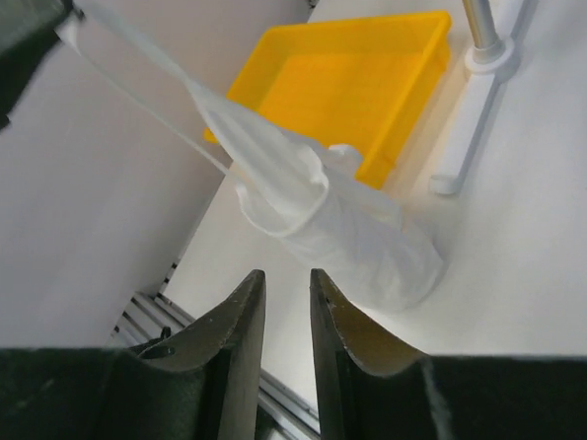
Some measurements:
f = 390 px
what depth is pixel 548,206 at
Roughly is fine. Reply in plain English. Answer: The range from the camera to pixel 548,206 is 37 cm.
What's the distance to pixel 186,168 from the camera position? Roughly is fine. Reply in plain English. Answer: The camera sees pixel 186,168 at a depth of 74 cm.
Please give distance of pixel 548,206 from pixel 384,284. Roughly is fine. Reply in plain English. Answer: Going straight from pixel 548,206 to pixel 384,284 covers 18 cm.
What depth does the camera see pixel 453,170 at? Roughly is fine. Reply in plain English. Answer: Along the camera's viewing axis, pixel 453,170 is 43 cm out.
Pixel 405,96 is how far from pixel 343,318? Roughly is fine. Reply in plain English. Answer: The Euclidean distance from pixel 343,318 to pixel 405,96 measures 42 cm.
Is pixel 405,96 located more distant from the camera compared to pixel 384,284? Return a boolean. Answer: True
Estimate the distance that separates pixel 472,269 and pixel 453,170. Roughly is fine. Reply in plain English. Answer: The real-world distance between pixel 472,269 and pixel 453,170 is approximately 11 cm.
